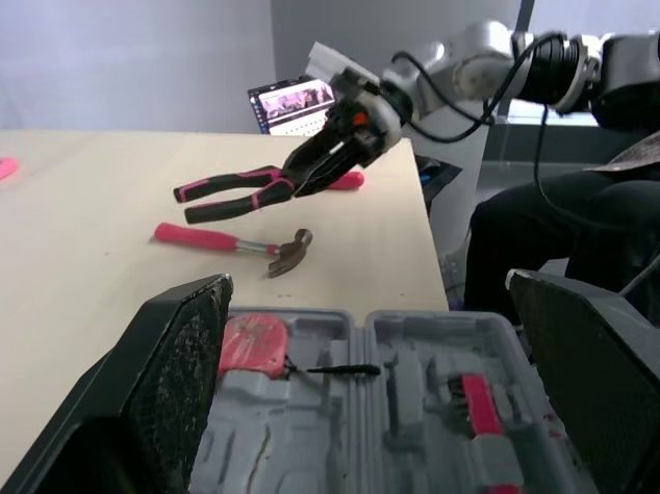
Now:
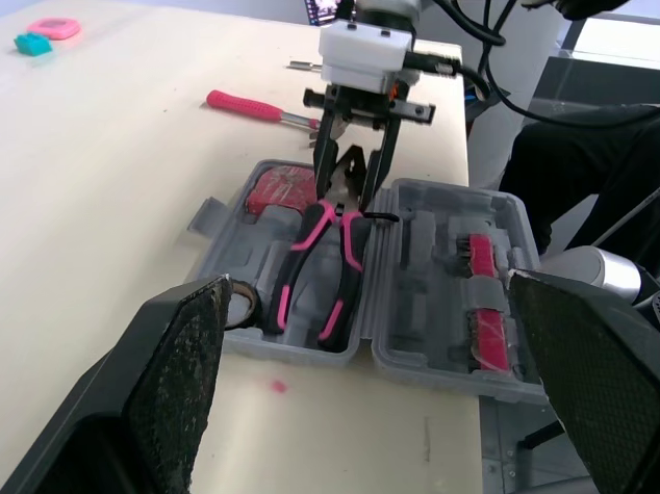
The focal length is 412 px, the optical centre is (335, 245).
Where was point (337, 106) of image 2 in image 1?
moved
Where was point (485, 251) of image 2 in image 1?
[483, 397]
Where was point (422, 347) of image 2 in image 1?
out of view
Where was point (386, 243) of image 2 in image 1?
[370, 405]
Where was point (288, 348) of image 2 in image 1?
out of view
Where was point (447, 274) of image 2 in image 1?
[445, 429]
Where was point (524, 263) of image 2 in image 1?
[527, 403]
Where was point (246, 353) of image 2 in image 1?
out of view
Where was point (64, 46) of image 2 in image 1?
out of view
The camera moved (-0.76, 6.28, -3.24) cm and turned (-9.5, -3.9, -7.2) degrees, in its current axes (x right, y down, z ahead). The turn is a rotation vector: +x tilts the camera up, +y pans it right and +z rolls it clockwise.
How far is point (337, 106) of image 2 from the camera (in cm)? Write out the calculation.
In image 1: it moved, so can't triangulate
Estimated depth: about 27.0 cm
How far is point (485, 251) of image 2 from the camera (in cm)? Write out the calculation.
In image 1: (483, 397)
Lens distortion: small
Corrected for the turn = (483, 397) rotated by (9.5, 3.9, 7.2) degrees = (491, 344)
Disparity in y = 344 - 251 = 93 px
Pixels from centre = 344 - 245 = 99 px
Depth = (focal length * move down - pixels from centre * move ahead) / disparity = (412 * 6.28 - 99 * (-3.24)) / 93 = (2587.36 - (-320.76)) / 93 = 2908.12 / 93 = 31.3 cm
